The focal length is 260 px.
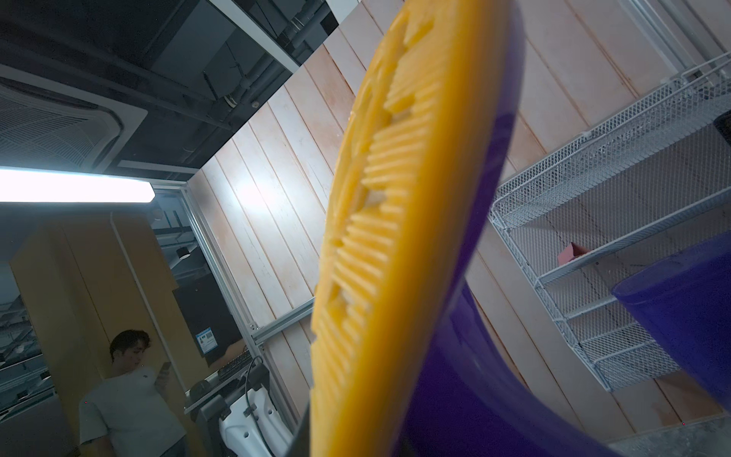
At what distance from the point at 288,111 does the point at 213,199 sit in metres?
0.326

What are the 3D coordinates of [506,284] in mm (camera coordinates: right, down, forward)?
(315, 112, 517)

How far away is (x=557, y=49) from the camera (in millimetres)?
467

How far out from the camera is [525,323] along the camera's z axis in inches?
19.98

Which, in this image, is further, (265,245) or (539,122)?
(265,245)

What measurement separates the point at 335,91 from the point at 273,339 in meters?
0.623

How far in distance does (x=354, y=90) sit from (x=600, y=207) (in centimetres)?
52.9

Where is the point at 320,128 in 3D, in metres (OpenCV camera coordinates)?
(-0.077, -0.229, 0.646)

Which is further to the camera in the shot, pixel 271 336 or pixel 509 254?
pixel 271 336

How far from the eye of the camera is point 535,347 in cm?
50.5

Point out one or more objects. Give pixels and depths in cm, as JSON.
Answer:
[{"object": "blue-and-white sticker", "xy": [207, 342], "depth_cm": 78.0}]

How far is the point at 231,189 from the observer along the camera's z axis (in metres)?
0.732

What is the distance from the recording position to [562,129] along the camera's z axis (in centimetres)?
46.8

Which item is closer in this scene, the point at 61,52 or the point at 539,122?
the point at 539,122

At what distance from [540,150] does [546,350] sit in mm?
360

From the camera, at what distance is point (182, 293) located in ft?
2.596

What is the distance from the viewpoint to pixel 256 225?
70.9cm

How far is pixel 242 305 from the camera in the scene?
0.710m
